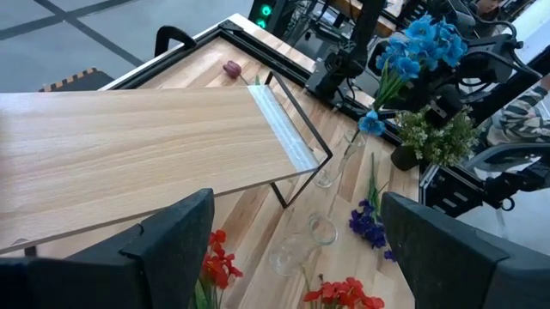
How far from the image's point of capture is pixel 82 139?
0.327 metres

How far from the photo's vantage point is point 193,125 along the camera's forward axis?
40.7 cm

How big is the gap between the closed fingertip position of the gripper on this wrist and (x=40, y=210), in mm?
289

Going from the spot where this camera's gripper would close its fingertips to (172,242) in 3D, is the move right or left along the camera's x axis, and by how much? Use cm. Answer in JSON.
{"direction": "left", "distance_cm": 3.7}

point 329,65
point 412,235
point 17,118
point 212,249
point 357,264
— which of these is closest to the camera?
point 412,235

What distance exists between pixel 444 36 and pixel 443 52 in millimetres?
23

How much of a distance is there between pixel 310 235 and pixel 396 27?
1.601m

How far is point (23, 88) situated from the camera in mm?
1386

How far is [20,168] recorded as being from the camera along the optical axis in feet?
0.922

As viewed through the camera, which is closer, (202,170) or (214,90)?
(202,170)

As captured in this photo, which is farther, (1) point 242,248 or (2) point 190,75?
(2) point 190,75

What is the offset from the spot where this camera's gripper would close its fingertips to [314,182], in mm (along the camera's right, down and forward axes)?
(76, 39, 521)

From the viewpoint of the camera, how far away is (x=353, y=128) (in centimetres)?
81.8

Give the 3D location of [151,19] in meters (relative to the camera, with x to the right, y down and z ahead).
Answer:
(-0.965, -1.063, 2.130)

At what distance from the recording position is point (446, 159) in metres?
0.661

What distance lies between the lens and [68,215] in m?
0.276

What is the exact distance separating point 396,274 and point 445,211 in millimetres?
481

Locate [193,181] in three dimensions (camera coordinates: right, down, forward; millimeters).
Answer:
(-105, 31, 353)

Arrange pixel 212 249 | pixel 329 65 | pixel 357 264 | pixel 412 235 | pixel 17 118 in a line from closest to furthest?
pixel 412 235 → pixel 17 118 → pixel 212 249 → pixel 357 264 → pixel 329 65

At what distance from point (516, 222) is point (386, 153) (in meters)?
2.635

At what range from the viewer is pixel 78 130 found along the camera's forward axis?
33.2 cm

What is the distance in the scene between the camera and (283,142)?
0.456 metres

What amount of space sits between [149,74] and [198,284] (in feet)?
1.503

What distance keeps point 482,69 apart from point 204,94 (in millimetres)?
459

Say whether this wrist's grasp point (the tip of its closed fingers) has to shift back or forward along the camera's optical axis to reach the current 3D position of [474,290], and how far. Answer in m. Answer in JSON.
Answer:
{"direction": "back", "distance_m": 0.041}

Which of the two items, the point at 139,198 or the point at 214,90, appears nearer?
the point at 139,198

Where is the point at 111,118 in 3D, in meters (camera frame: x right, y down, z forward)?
(-0.215, -0.049, 0.359)
